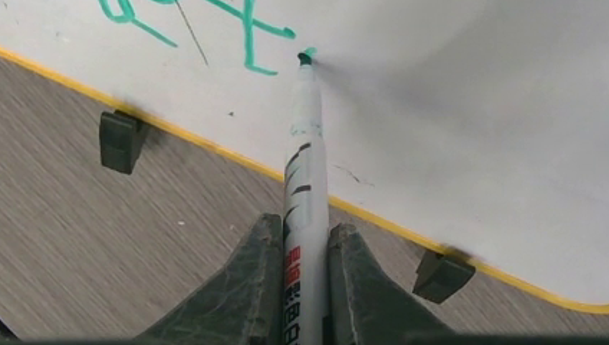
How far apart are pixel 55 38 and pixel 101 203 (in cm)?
9.1

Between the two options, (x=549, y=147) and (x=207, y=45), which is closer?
(x=549, y=147)

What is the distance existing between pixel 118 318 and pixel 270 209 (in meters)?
0.095

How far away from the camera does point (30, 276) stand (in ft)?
0.998

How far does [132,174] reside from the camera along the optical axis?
0.284 m

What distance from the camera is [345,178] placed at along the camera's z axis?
22.7cm

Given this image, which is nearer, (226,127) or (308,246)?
(308,246)

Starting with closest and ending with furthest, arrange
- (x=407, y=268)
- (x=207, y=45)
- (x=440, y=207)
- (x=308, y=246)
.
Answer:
(x=308, y=246), (x=207, y=45), (x=440, y=207), (x=407, y=268)

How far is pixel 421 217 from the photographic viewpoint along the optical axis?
0.231 metres

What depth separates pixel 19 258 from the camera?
0.990ft

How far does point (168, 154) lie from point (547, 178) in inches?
6.52

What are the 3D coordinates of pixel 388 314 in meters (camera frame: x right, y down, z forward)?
(0.012, 0.020, 0.089)

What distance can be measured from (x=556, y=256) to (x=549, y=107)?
8.1 centimetres

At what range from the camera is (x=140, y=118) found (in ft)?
0.826

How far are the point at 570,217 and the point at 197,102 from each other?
0.431 ft

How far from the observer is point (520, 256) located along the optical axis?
0.740ft

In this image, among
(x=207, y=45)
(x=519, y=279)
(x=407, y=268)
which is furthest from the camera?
(x=407, y=268)

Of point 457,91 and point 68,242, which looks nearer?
point 457,91

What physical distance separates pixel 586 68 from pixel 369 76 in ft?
0.188

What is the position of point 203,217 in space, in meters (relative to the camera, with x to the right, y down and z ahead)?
(-0.046, 0.021, 0.287)

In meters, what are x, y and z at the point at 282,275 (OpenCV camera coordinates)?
(-0.004, 0.020, 0.121)

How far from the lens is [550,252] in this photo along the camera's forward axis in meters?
0.215

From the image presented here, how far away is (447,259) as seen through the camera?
24.2cm
